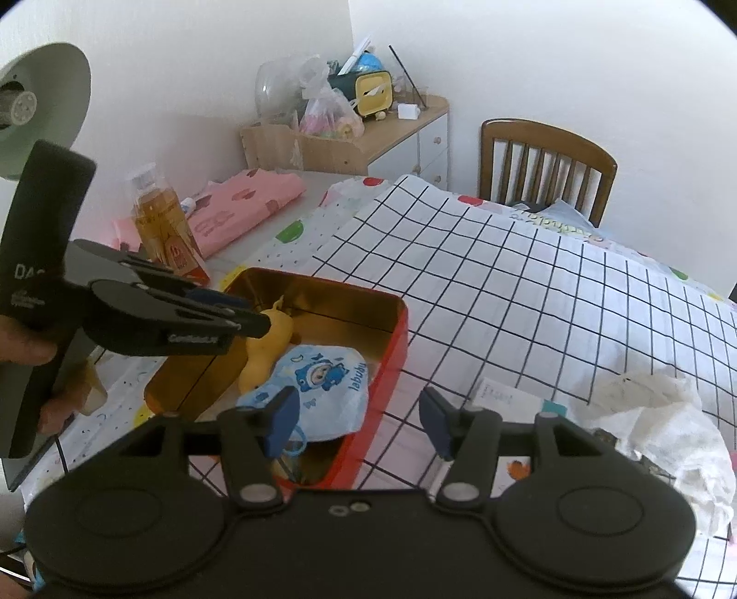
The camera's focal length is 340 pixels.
| the surface at (317,258) camera depth | 44.4 cm |
| the surface at (356,242) camera range | 46.3 cm |
| the surface at (430,235) to the surface at (442,94) straight line | 82.5 cm |
| range to the surface at (219,181) | 73.7 cm |
| the surface at (606,421) distance from the surface at (512,270) | 23.3 cm |
| closest to lens, the surface at (606,421) or the surface at (442,94) | The surface at (606,421) |
